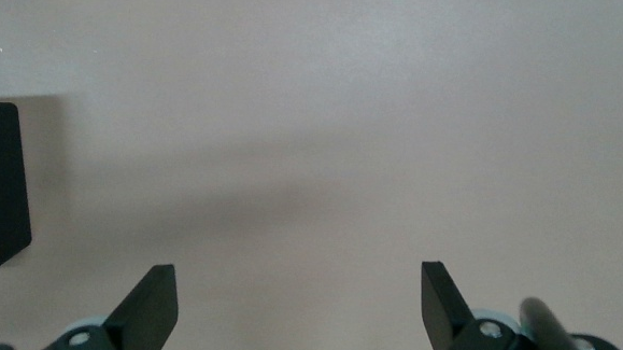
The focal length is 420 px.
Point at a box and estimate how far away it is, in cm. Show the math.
Pixel: (1, 181)
Edge pixels: (5, 102), (5, 261)
Size in pixels = 261 - 102 = 159 px
Physical size ~ 22.2 cm
Distance = focal length * physical size / size in pixels = 420 * 22.2 / 159 = 58.6 cm
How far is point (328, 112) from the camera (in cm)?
62.2
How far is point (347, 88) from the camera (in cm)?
61.8
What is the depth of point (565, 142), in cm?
62.5
